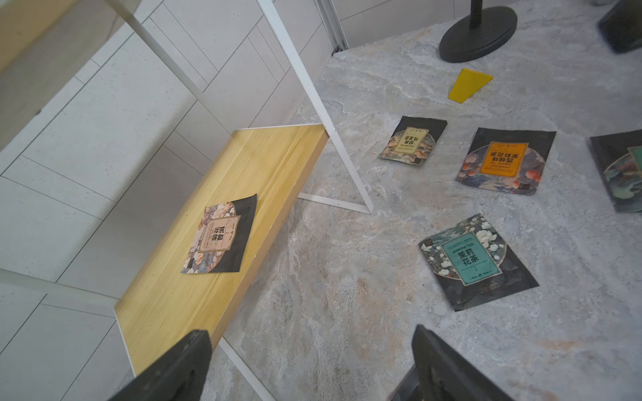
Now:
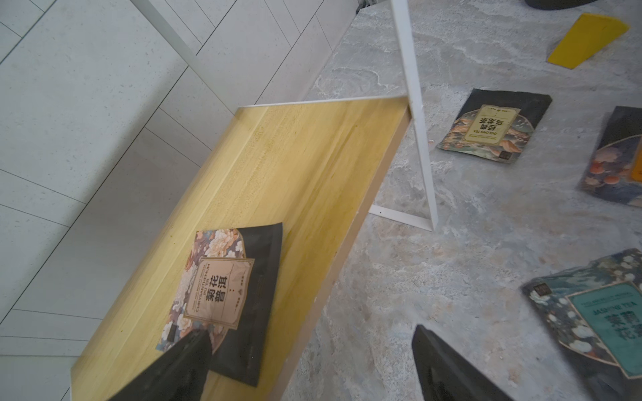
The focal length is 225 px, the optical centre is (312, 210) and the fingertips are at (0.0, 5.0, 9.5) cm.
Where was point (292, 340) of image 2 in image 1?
[258, 247]
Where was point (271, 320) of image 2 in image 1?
[248, 242]
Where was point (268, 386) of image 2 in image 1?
[245, 270]
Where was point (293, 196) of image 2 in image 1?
[264, 181]
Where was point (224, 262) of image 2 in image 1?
[223, 219]
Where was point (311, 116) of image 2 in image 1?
[278, 135]
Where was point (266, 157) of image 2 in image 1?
[251, 161]
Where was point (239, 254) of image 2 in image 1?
[232, 214]
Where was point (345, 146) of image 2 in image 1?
[293, 151]
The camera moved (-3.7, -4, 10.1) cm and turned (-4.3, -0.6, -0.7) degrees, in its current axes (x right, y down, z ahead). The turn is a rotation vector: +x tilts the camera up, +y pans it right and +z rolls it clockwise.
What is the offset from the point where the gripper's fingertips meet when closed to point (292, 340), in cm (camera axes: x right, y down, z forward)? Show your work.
In image 1: (258, 247)
Lens distortion: small
Corrected for the turn = (258, 247) rotated by (4.3, 0.6, 0.7) degrees = (261, 229)
Parallax in y = 229 − 340 = -111 px
Pixels from centre = 229 − 210 = 19 px
Depth = (focal length × move down − pixels from centre × move ahead) / parallax = (225 × (-4) − 19 × 10.1) / (-111) = (-900 − 191.9) / (-111) = -1091.9 / (-111) = 9.8 cm
Right of the camera ≈ -0.9 cm
Down from the camera ≈ 5.3 cm
From the fingertips = (right, down, depth) − fingertips = (-0.9, 5.3, 9.8) − (0.0, 5.0, 9.5) = (-0.9, 0.3, 0.3) cm
Between the fingers? yes
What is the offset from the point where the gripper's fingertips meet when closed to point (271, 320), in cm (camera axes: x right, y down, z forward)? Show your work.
In image 1: (248, 242)
Lens distortion: small
Corrected for the turn = (248, 242) rotated by (4.3, 0.6, 0.7) degrees = (251, 224)
Parallax in y = 224 − 320 = -96 px
Pixels from centre = 224 − 210 = 14 px
Depth = (focal length × move down − pixels from centre × move ahead) / parallax = (225 × (-4) − 14 × 10.1) / (-96) = (-900 − 141.4) / (-96) = -1041.4 / (-96) = 10.8 cm
Right of the camera ≈ -1.9 cm
Down from the camera ≈ 4.9 cm
From the fingertips = (right, down, depth) − fingertips = (-1.9, 4.9, 10.8) − (0.0, 5.0, 9.5) = (-1.9, -0.1, 1.3) cm
Between the fingers? maybe
